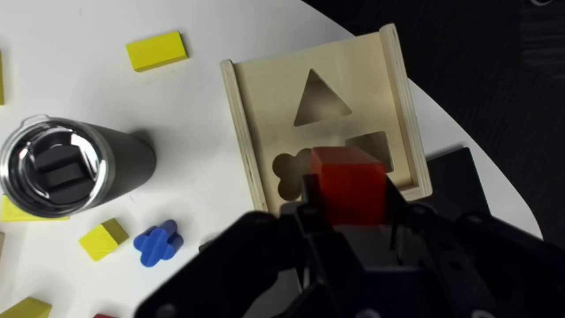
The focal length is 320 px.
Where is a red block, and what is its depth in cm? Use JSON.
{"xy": [348, 185], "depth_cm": 14.5}
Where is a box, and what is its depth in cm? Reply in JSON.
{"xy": [304, 138], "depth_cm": 25.5}
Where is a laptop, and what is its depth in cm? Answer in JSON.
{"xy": [459, 181], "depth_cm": 39.9}
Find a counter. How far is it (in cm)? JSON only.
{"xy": [194, 106], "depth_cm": 37.2}
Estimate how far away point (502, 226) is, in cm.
11.5
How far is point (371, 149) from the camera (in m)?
0.263
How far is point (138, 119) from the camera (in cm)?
36.7
